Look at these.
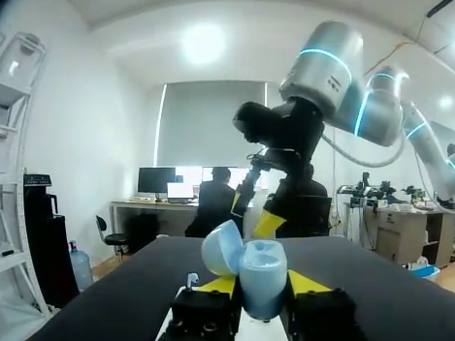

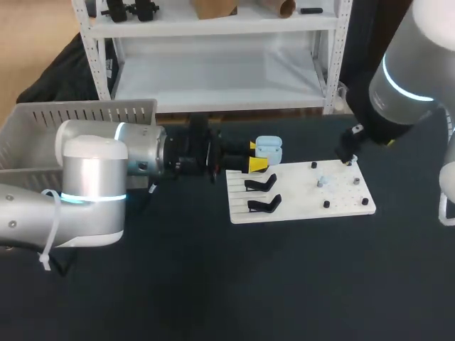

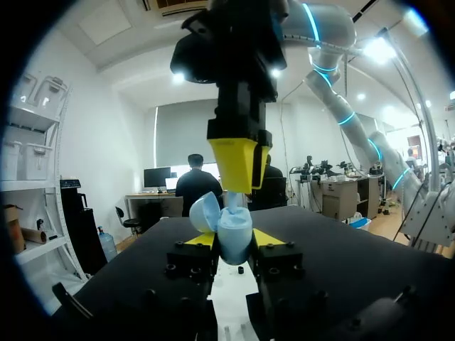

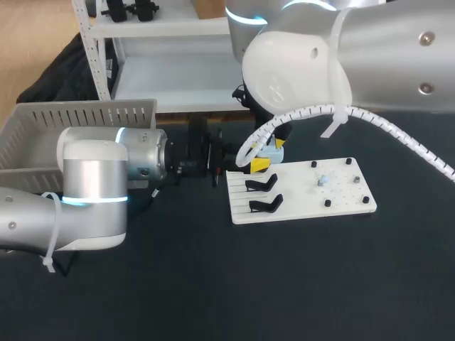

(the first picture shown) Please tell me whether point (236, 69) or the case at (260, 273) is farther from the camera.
Point (236, 69)
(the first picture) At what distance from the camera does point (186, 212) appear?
8.6 feet
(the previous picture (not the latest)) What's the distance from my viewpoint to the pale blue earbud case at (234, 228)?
0.3 feet
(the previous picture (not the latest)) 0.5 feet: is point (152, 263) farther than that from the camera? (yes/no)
Yes
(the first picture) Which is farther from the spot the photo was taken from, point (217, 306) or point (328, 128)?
Point (328, 128)
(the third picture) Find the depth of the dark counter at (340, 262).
0.6 feet
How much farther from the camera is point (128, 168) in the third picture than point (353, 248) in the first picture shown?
5.3 feet
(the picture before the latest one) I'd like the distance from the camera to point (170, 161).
8.8 feet
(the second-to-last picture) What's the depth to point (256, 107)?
0.4 feet
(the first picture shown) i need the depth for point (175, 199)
7.6 feet
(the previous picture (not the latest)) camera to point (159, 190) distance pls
7.5 feet
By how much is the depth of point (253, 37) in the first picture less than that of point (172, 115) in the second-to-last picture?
2.7 feet
